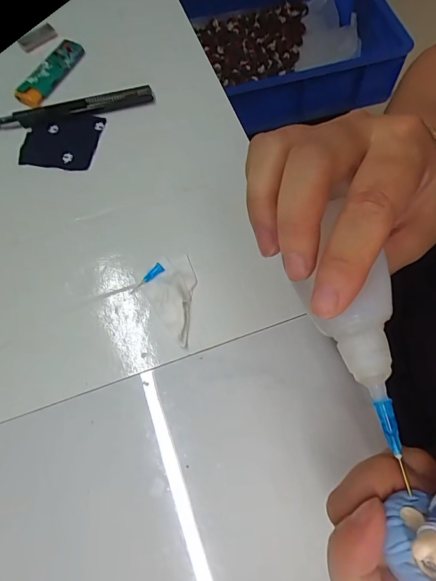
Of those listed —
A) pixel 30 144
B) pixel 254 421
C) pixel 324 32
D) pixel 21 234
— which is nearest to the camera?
pixel 254 421

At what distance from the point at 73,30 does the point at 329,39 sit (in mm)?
658

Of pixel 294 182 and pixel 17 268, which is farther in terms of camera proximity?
pixel 17 268

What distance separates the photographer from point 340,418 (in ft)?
0.812

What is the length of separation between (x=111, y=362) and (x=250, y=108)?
557 mm

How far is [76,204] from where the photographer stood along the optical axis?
35.9 centimetres

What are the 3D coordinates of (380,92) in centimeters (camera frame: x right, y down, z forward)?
(34.1, -41.6, 81.0)

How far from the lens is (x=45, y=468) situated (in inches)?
9.39

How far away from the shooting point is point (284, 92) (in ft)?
2.480

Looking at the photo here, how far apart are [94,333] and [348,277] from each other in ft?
1.340

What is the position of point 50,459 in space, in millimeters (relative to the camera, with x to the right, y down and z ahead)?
(-105, 105, 241)

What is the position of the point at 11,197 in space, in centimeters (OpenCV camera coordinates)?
(-18.9, -8.5, 35.3)

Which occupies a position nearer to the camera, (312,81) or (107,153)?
(107,153)

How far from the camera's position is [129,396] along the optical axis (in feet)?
0.854

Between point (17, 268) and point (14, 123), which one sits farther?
point (17, 268)

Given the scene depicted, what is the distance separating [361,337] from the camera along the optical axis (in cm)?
13.3

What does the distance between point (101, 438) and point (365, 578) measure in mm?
181

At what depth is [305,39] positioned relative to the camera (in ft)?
3.142

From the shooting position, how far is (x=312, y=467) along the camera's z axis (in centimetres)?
24.2

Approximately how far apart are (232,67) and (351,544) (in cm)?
101.2

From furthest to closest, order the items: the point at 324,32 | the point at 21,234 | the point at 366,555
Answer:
the point at 324,32
the point at 21,234
the point at 366,555

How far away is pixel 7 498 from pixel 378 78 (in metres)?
0.896

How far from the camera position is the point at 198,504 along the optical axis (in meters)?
0.238
